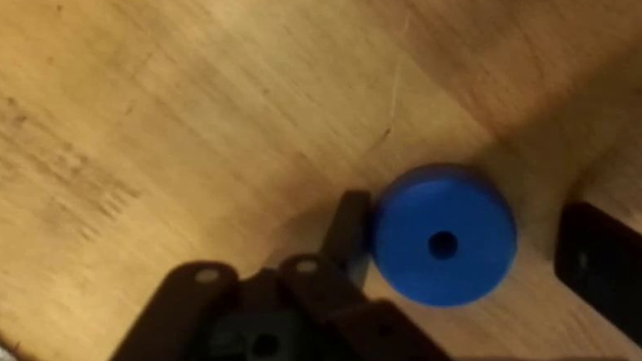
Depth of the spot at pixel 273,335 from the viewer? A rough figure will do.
From where the picture was taken, the spot at pixel 273,335 is about 12 centimeters away.
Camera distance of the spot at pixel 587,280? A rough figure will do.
The camera sees the spot at pixel 587,280 at a depth of 15 centimeters.
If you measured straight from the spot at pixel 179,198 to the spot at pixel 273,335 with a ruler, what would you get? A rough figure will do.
The distance from the spot at pixel 179,198 to the spot at pixel 273,335 is 6 centimeters.
